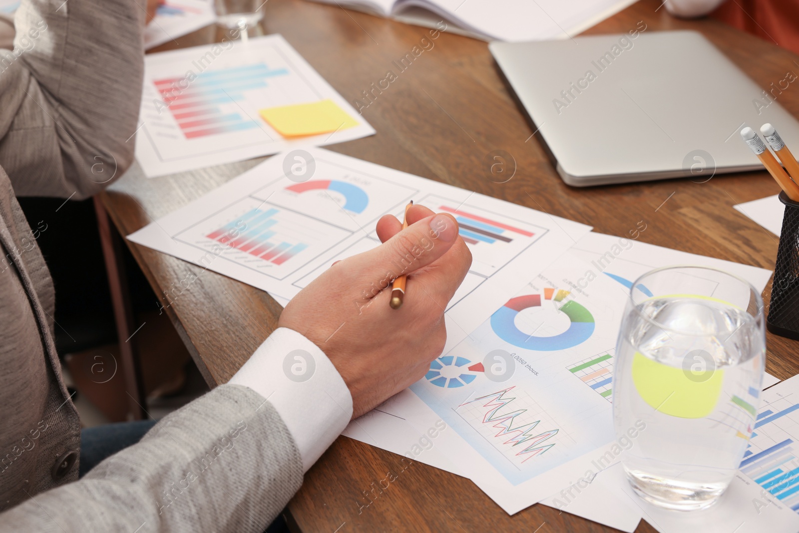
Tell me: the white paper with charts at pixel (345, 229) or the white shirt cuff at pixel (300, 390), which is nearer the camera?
the white shirt cuff
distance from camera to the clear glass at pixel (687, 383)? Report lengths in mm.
471 millimetres
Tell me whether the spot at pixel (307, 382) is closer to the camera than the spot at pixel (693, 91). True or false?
true
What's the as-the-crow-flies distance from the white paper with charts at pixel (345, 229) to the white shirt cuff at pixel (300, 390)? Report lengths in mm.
198 millimetres
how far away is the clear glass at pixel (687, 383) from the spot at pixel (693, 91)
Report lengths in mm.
417 millimetres
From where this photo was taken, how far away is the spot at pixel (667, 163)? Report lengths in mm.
745 millimetres
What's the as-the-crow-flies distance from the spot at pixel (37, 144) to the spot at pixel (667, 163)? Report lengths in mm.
474 millimetres
